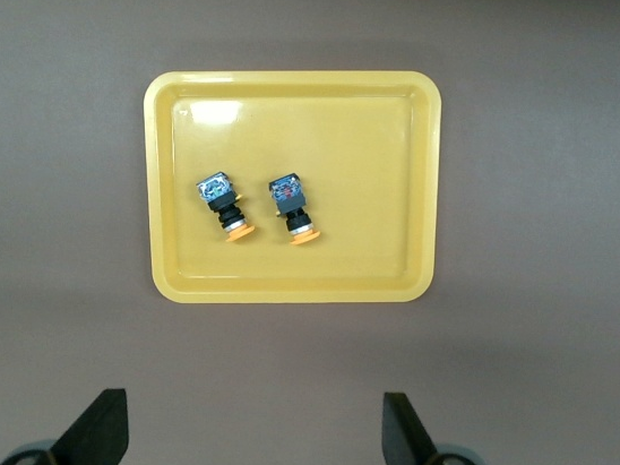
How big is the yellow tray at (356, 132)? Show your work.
Real span ≈ 33.2 cm
Edges: (148, 186), (436, 186)
Span in pixels = 436 - 148 = 288 px
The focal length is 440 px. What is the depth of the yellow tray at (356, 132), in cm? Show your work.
Depth = focal length · real span / span in pixels = 440 · 33.2 / 288 = 50.7 cm
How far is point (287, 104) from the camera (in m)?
0.515
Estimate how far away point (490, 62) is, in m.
0.507
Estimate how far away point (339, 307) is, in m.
0.551
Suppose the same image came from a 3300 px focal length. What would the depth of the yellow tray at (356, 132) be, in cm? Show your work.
Depth = focal length · real span / span in pixels = 3300 · 33.2 / 288 = 380.4 cm
